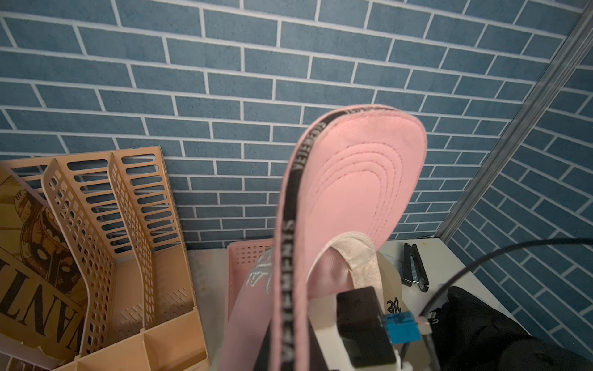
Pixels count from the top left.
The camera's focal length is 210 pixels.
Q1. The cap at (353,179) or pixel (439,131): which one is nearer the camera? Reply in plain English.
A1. Depth-wise, of the cap at (353,179) and pixel (439,131), the nearer is the cap at (353,179).

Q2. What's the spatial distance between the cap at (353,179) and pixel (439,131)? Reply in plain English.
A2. The direct distance between the cap at (353,179) and pixel (439,131) works out to 54.5cm.

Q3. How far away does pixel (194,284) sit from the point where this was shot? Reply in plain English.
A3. The distance between the lens and pixel (194,284) is 50.4cm.

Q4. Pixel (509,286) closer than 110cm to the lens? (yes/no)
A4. Yes

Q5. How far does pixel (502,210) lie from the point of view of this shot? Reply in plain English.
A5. The distance from the camera to pixel (502,210) is 56.9cm.

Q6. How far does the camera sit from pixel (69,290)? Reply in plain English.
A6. The range from the camera to pixel (69,290) is 35.2cm.

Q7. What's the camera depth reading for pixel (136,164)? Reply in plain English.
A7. Pixel (136,164) lies at roughly 41.8cm from the camera.

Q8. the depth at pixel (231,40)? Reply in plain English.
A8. Looking through the camera, pixel (231,40) is about 34.8cm away.

